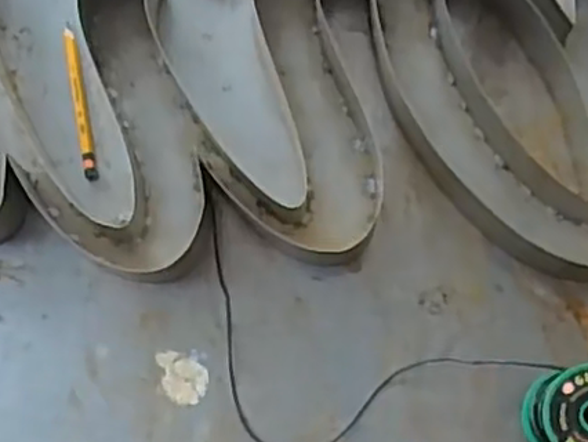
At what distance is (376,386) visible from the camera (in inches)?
25.98

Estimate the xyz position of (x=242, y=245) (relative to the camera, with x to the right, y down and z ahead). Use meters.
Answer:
(-0.041, 0.020, 0.684)

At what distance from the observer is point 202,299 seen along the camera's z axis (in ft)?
2.23

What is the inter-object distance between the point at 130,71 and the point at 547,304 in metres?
0.39

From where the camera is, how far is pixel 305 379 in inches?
26.08

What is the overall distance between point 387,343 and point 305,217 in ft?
0.39

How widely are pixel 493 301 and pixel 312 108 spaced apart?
21.1 cm

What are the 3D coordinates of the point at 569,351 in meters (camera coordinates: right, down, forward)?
(0.213, 0.101, 0.663)

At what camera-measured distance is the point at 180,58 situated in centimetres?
74.4

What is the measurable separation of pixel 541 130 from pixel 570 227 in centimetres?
8.2

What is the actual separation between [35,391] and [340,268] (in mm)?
260

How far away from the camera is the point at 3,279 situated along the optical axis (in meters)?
0.69

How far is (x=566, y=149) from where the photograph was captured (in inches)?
27.63

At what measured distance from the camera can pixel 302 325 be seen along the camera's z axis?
674 millimetres

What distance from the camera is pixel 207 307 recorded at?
0.68 m

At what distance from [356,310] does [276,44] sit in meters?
0.22

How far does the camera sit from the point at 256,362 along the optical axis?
2.192ft

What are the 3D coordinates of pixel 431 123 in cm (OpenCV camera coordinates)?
(11.0, -7.6, 70.8)
